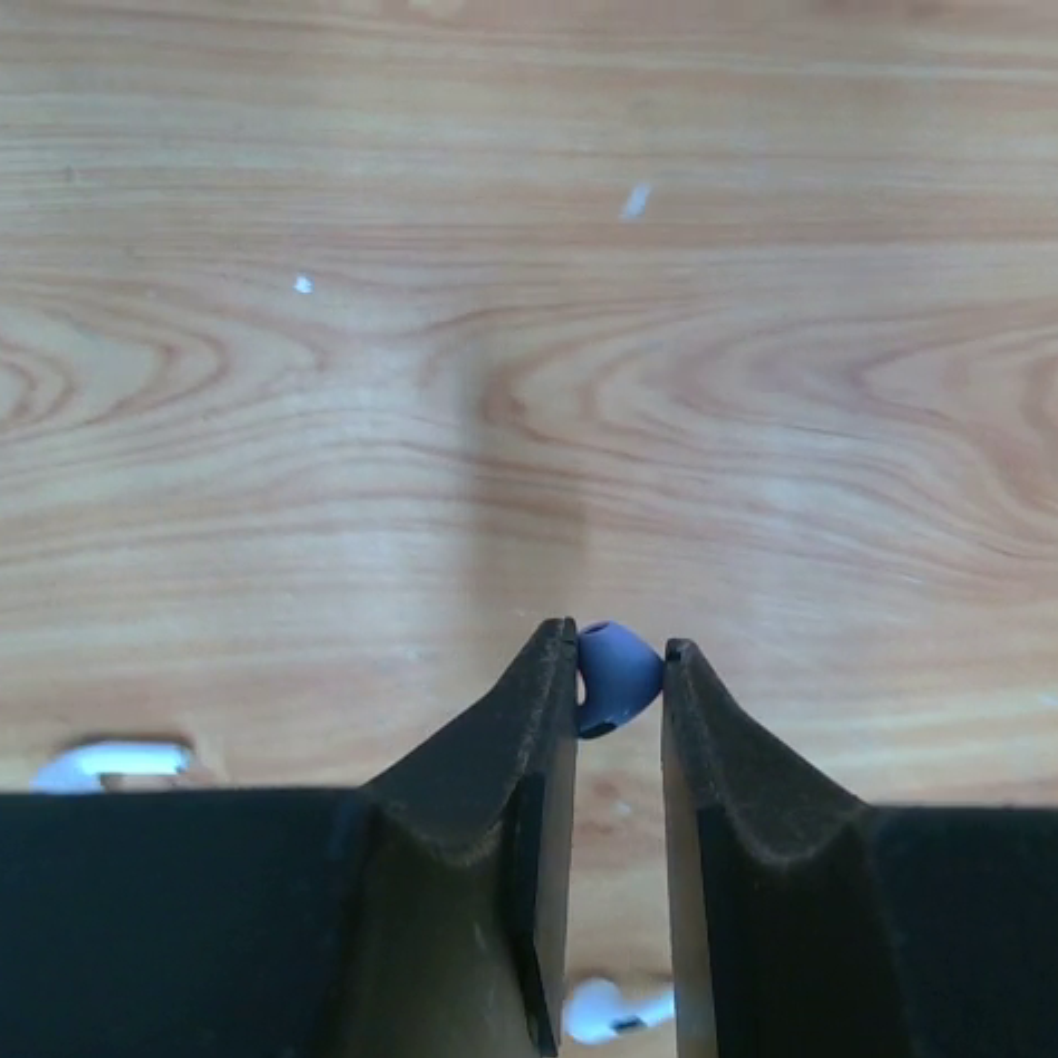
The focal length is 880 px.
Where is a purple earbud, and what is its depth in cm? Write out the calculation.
Position in the image: (614, 675)
Edges: (620, 626), (620, 726)
Size in pixels = 726 - 626 = 100 px
Real size ≈ 1.7 cm
Distance = focal length · real size / size in pixels = 880 · 1.7 / 100 = 15.0 cm
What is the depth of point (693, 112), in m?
0.16
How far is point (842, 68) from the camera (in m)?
0.16
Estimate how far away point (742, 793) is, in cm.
8.0
